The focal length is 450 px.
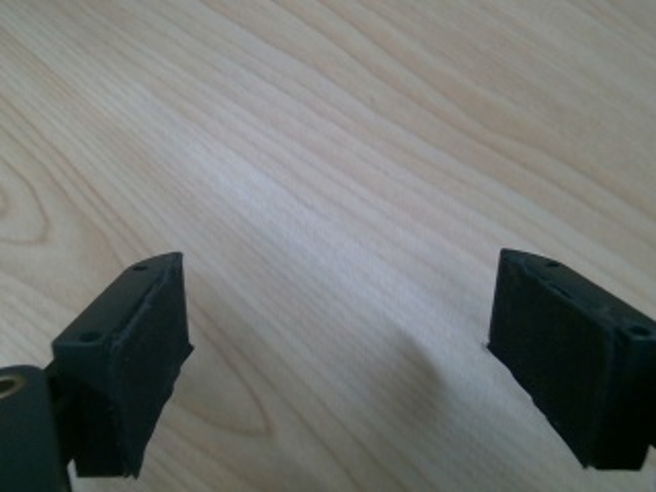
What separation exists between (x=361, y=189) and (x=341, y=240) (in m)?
0.019

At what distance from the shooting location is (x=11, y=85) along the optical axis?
132mm

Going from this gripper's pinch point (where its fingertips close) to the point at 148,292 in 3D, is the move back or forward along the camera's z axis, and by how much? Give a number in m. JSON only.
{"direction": "back", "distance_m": 0.038}

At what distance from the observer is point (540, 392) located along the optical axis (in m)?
0.083

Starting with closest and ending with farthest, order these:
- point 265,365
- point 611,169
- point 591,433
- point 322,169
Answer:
point 591,433 → point 265,365 → point 322,169 → point 611,169

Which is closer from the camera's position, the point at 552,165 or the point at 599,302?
the point at 599,302

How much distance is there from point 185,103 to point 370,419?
0.360 feet

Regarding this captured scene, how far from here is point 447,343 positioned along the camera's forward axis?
125 mm

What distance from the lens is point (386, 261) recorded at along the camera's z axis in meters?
0.132

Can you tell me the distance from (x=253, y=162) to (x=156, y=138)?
3.1 centimetres

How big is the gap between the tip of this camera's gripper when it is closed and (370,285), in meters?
0.018

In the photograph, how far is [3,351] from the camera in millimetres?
103

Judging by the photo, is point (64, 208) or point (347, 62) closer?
point (64, 208)

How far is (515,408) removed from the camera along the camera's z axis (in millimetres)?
121

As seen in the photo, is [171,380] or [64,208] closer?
[171,380]

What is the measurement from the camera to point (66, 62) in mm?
139

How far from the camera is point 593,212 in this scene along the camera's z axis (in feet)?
0.500

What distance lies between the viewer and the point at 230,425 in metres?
0.106

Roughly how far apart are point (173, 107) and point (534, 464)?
145 millimetres

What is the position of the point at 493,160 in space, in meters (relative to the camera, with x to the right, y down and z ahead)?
(0.055, -0.029, 0.154)

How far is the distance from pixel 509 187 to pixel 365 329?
0.071m

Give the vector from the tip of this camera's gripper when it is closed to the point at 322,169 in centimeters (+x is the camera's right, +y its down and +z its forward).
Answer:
(-0.4, -3.1, 2.8)

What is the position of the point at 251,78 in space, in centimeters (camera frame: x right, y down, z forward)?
(-2.6, -5.7, 15.0)

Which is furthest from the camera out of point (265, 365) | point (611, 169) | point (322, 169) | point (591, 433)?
point (611, 169)

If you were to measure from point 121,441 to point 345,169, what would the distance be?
0.102m

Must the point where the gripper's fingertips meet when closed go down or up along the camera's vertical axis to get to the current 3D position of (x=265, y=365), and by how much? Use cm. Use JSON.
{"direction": "down", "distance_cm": 2.4}

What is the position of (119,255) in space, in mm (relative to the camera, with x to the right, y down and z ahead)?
(-57, 2, 118)
